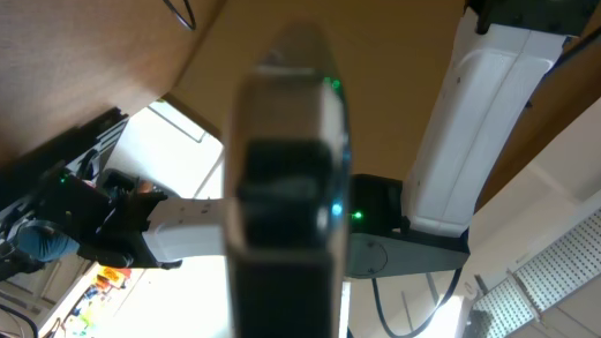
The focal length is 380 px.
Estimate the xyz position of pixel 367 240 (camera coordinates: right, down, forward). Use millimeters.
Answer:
(62, 66, 342)

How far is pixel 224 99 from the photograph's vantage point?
0.89 metres

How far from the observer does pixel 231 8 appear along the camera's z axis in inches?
31.97

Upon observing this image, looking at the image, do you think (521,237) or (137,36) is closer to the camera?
(137,36)

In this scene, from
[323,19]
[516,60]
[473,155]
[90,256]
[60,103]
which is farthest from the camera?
[323,19]

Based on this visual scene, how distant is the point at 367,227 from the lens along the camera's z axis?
343 millimetres

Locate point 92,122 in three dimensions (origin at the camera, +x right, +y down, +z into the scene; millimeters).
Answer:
(-286, -63, 520)

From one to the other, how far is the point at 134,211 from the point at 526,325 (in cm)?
242.2

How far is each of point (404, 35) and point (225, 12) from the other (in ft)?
1.26

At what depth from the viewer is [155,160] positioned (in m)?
2.44

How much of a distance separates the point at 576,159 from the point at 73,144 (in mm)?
2633

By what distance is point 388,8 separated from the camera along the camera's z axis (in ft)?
2.55

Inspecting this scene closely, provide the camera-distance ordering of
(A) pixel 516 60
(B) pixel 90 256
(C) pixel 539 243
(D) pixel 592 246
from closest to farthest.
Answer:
(A) pixel 516 60, (B) pixel 90 256, (D) pixel 592 246, (C) pixel 539 243

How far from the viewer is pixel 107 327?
2772 millimetres

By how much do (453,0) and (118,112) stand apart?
0.67m

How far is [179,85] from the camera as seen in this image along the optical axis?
0.88m

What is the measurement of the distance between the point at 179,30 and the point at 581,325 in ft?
8.28

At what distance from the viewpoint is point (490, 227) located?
2752 millimetres

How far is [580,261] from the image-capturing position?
203.0 centimetres

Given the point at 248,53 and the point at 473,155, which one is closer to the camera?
the point at 473,155

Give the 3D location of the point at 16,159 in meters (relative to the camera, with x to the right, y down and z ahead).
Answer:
(-0.287, -0.009, 0.381)

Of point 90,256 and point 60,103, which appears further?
point 90,256

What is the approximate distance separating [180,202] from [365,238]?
224mm
